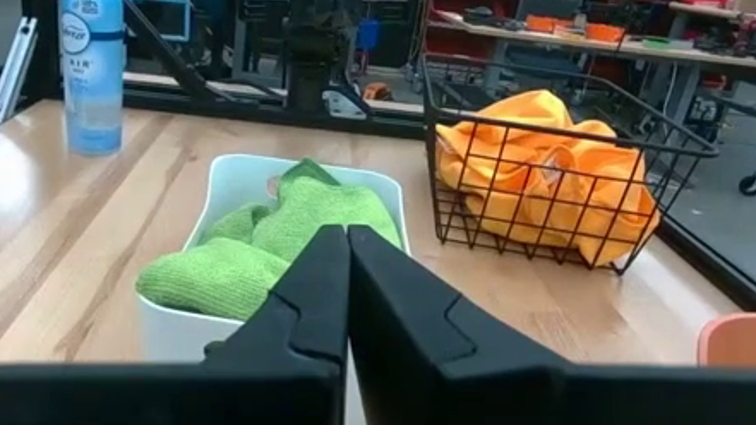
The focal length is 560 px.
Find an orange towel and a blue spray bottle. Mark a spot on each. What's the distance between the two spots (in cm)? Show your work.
Orange towel: at (554, 189), depth ~ 44.4 cm
Blue spray bottle: at (93, 31), depth ~ 54.1 cm
Gap across the image ~ 43.2 cm
Depth gap = 54.1 - 44.4 = 9.7 cm
Straight-line distance = sqrt(gap across the image**2 + depth gap**2) = sqrt(43.2**2 + 9.7**2) = 44.3 cm
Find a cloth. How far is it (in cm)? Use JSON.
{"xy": [215, 278], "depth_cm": 25.2}
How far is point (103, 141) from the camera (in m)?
0.587
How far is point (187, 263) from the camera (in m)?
0.259
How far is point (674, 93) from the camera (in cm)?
332.8
